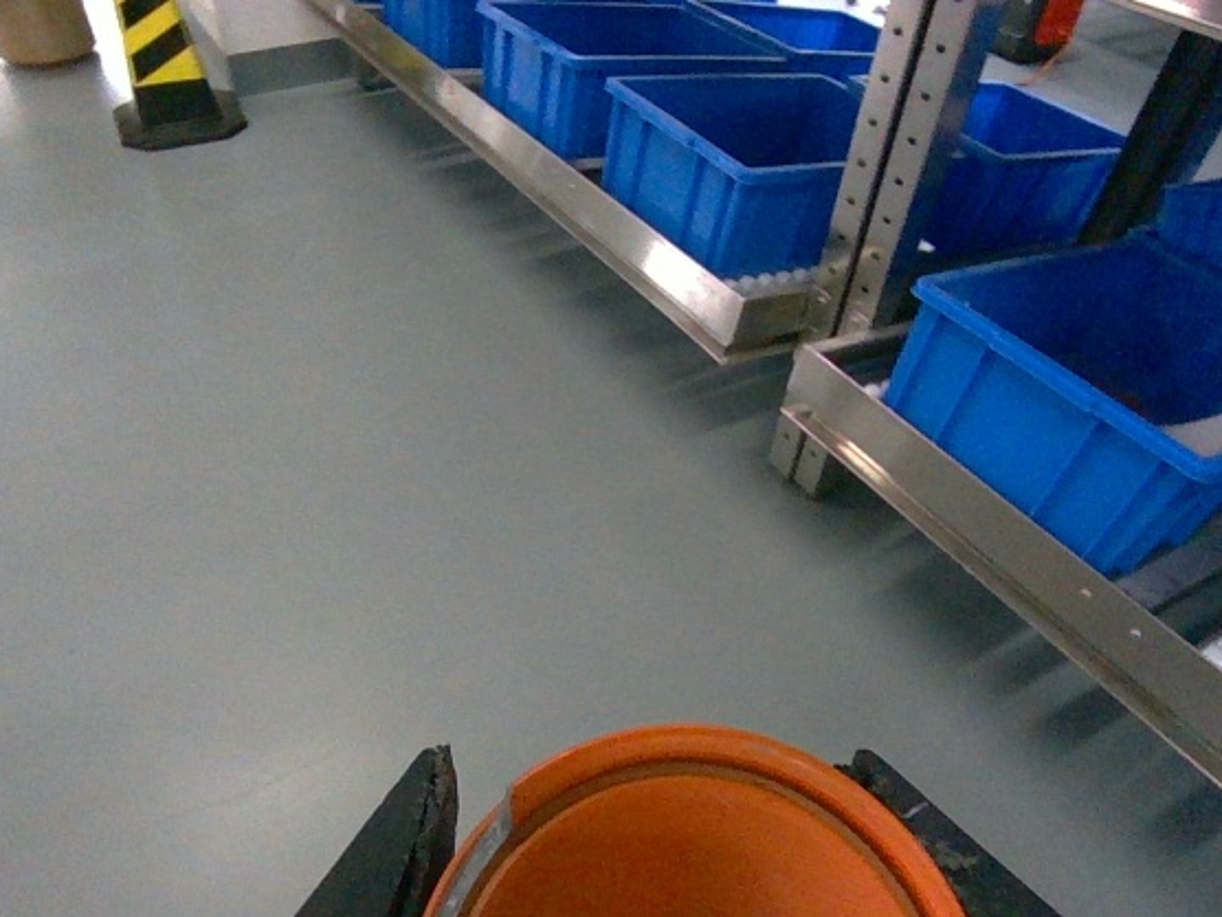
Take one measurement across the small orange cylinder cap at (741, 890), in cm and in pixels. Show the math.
Real size ≈ 4.1 cm
Edges: (438, 890), (950, 890)
Size in the image = 950 - 438 = 512 px
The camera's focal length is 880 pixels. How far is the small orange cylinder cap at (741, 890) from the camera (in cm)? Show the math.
Distance = focal length × real size / size in the image = 880 × 4.1 / 512 = 7.0 cm
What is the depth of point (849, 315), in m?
1.24
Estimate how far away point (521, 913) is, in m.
0.07
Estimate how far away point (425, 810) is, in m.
0.08
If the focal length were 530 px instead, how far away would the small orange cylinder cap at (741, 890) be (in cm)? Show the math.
Distance = focal length × real size / size in the image = 530 × 4.1 / 512 = 4.2 cm
